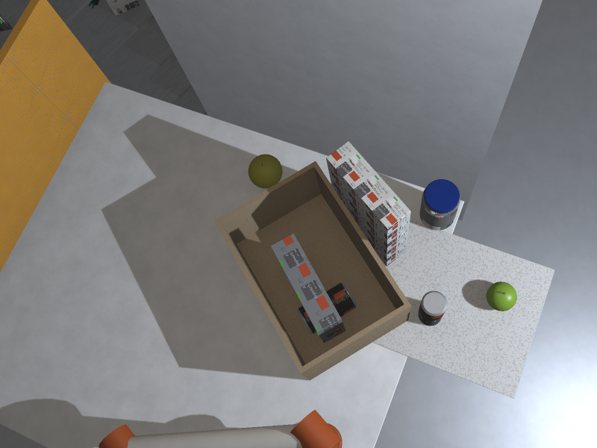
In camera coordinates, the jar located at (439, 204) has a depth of one hundred thirty-seven centimetres.
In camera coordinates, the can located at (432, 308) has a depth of one hundred thirty centimetres.
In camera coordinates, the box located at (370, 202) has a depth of one hundred twenty-three centimetres.
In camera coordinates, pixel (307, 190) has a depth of one hundred forty-nine centimetres.
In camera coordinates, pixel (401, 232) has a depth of one hundred thirty-one centimetres.
